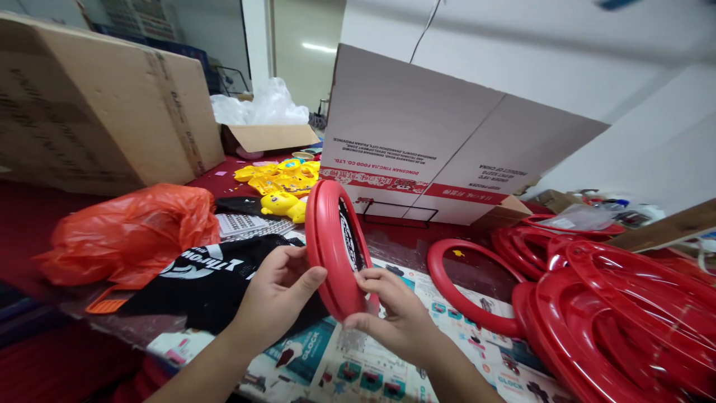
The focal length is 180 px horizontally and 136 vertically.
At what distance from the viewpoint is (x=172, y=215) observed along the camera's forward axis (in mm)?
348

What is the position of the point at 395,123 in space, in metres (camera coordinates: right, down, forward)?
(0.064, -0.203, 0.355)

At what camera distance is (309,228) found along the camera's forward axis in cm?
19.1

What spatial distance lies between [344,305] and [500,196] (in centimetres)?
62.1

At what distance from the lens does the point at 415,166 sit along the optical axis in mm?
455

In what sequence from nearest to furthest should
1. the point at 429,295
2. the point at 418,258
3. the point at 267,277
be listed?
1. the point at 267,277
2. the point at 429,295
3. the point at 418,258

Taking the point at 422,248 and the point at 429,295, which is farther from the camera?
the point at 422,248

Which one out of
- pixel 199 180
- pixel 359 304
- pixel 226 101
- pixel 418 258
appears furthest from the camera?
pixel 226 101

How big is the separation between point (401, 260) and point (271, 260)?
378mm

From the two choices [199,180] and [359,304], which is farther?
[199,180]

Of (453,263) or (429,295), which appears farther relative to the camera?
(453,263)

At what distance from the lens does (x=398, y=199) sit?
55.7cm

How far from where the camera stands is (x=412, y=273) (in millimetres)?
446

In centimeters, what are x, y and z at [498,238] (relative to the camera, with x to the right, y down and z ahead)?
(44.9, 15.9, 59.7)

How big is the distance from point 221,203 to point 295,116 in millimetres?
733

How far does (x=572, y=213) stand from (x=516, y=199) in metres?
0.285

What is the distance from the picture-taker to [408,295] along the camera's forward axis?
184 millimetres

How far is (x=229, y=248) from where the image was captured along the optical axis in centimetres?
34.8

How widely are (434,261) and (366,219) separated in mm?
252

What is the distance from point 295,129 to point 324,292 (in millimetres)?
973

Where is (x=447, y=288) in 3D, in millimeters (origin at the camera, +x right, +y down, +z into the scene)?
(199, 269, 422)

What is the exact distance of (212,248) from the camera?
1.077ft

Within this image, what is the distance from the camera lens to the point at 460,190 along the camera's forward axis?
0.538 m
